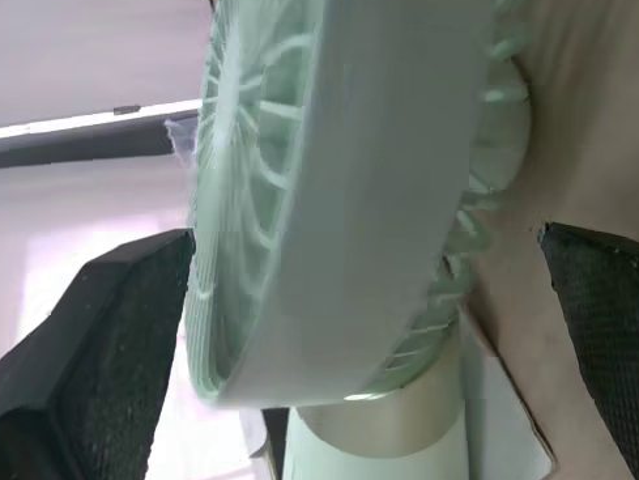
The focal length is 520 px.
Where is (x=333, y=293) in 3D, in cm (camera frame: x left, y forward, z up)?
(-0.2, 8.2, -0.8)

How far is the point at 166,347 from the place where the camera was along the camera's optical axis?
86 mm

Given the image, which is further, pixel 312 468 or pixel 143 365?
pixel 312 468

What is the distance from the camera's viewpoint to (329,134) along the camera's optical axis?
2.69 inches

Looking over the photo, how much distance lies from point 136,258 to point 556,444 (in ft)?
0.508

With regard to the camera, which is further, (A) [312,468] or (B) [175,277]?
(A) [312,468]

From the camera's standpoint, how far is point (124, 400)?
2.80 inches

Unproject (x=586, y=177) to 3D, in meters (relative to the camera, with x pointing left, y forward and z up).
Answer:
(-0.070, 0.129, 0.016)

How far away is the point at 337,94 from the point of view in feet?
0.211

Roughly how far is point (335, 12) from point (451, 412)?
0.161 metres

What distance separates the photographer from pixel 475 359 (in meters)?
0.213

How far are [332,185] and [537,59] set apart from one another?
3.92 inches

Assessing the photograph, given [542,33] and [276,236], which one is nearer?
[276,236]

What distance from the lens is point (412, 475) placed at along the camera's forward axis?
0.183 meters

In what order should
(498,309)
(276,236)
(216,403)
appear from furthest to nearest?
(498,309) > (216,403) > (276,236)

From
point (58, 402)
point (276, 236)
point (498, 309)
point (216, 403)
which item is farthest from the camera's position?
point (498, 309)

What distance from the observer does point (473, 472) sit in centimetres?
23.7

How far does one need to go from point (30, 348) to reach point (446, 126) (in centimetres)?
6.0

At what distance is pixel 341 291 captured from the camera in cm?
8.2

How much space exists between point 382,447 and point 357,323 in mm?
106

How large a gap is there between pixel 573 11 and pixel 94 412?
13.3 centimetres

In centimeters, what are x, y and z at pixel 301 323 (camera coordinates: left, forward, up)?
(0.3, 8.6, -1.4)

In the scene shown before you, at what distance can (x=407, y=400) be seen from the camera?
6.68 inches
